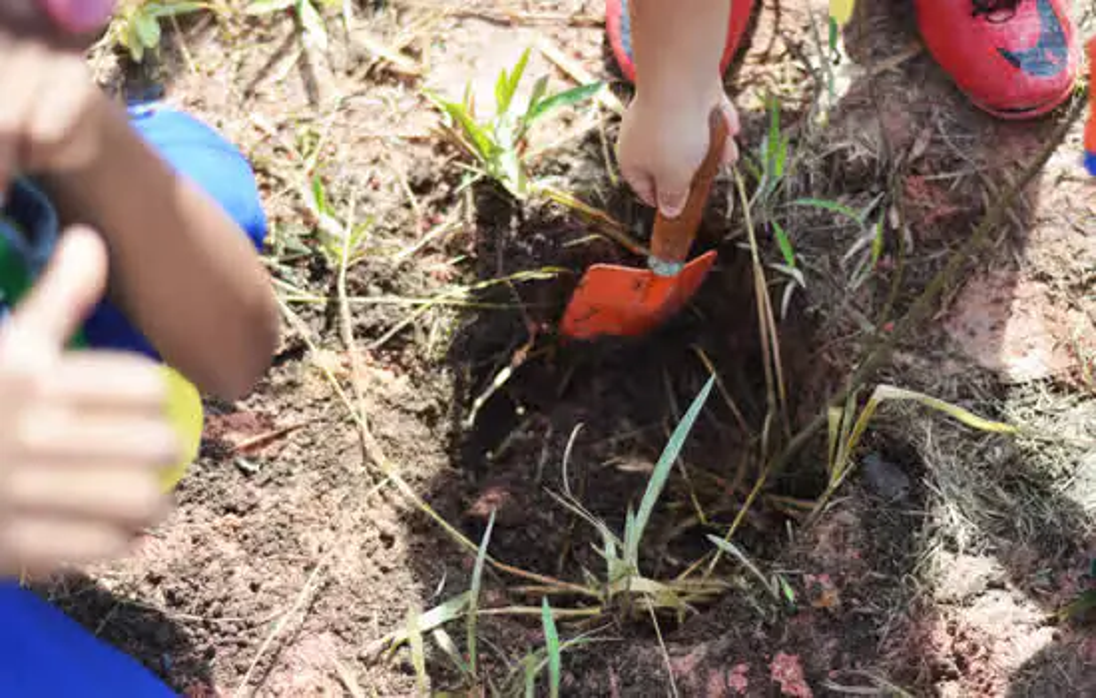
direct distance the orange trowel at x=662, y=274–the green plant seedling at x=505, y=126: 0.2 m
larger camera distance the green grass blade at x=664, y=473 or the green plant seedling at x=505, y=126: the green plant seedling
